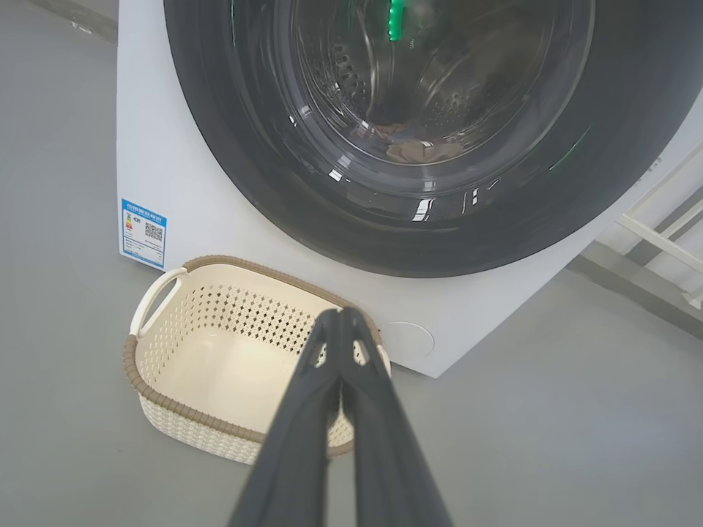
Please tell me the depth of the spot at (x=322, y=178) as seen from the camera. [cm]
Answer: 41 centimeters.
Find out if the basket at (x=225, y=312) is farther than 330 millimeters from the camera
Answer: Yes.
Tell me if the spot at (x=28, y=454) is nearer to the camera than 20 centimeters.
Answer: No.
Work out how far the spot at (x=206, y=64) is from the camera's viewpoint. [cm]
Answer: 34 centimeters.
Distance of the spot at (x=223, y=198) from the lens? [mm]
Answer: 468 millimeters.
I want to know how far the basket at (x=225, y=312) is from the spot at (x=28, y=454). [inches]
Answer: 11 inches.
